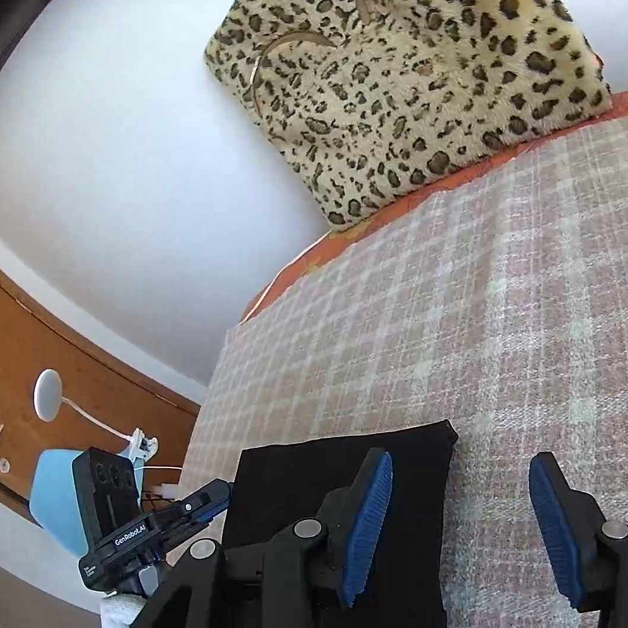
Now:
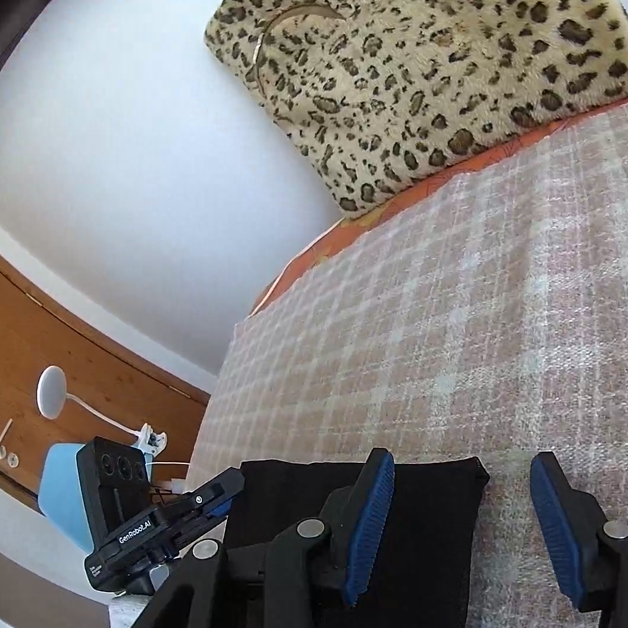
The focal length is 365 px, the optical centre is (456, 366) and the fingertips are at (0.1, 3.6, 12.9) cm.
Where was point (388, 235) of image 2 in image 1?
[373, 246]
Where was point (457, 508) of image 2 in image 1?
[433, 465]
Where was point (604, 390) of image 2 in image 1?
[546, 365]
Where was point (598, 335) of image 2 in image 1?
[544, 324]
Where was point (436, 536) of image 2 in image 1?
[416, 485]
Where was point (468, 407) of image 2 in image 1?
[442, 385]
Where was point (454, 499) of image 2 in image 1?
[431, 457]
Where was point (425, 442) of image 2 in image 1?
[407, 417]
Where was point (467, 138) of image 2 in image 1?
[444, 159]
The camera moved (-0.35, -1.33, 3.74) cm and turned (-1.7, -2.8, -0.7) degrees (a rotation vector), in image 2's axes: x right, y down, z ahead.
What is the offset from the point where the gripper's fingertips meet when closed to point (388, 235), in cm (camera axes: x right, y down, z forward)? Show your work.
In image 1: (373, 246)
Lens distortion: small
Without the rotation = (373, 246) rotated by (1.7, 2.8, 0.7) degrees = (392, 234)
Shift in x = 392 − 388 = 4 px, too small to triangulate
Depth by eye ≈ 29.9 cm
Right of the camera ≈ -6.0 cm
Down from the camera ≈ -11.5 cm
Offset = (right, down, depth) − fingertips = (-6.0, -11.5, 29.9) − (0.1, 3.6, 12.9) = (-6.1, -15.1, 17.0) cm
Between the fingers? no
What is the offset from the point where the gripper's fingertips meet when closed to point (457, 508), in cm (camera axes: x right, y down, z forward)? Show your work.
In image 1: (433, 465)
Lens distortion: too large to triangulate
Depth by eye ≈ 12.3 cm
Right of the camera ≈ 0.0 cm
Down from the camera ≈ 5.0 cm
Offset = (right, down, depth) − fingertips = (0.0, 5.0, 12.3) − (0.1, 3.6, 12.9) = (-0.1, 1.4, -0.6) cm
Between the fingers? maybe
